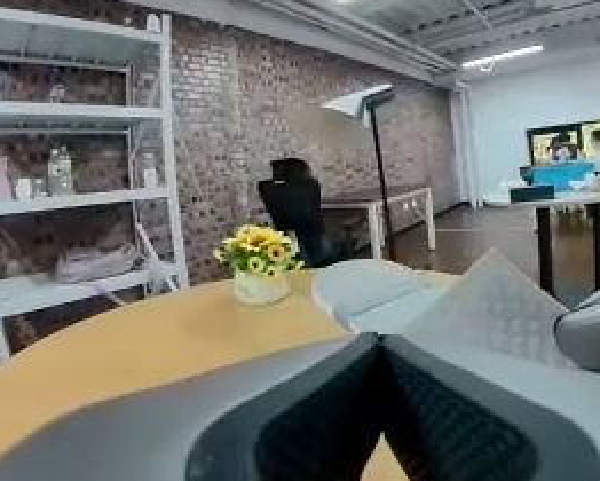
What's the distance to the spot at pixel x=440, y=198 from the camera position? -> Close to 591.1 centimetres.
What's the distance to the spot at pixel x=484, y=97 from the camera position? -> Close to 550.5 centimetres.
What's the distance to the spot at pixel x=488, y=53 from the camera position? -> Close to 475.3 centimetres.
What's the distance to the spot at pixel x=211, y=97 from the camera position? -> Close to 273.8 centimetres.
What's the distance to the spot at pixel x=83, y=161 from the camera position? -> Close to 214.3 centimetres.
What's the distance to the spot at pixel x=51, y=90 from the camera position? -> Close to 173.9 centimetres.
